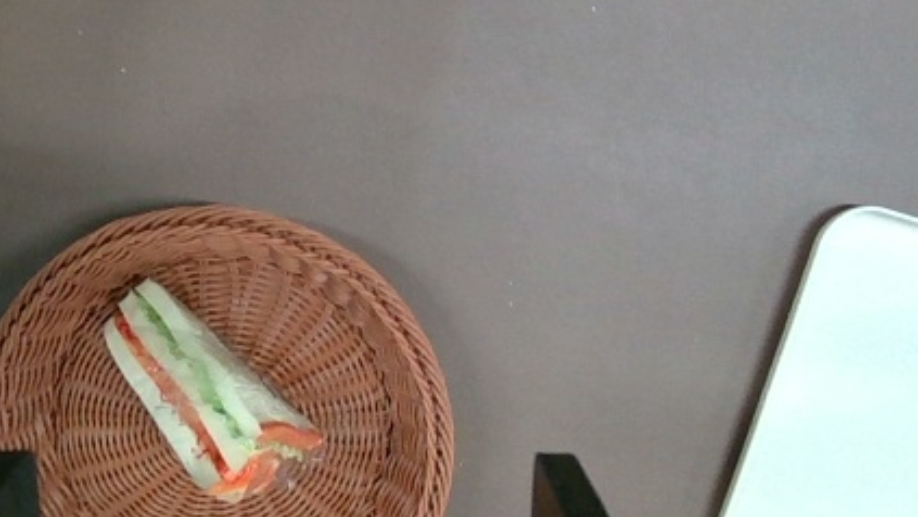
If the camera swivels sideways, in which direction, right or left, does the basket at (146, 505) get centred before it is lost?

left

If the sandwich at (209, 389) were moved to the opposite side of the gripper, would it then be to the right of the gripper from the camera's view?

yes

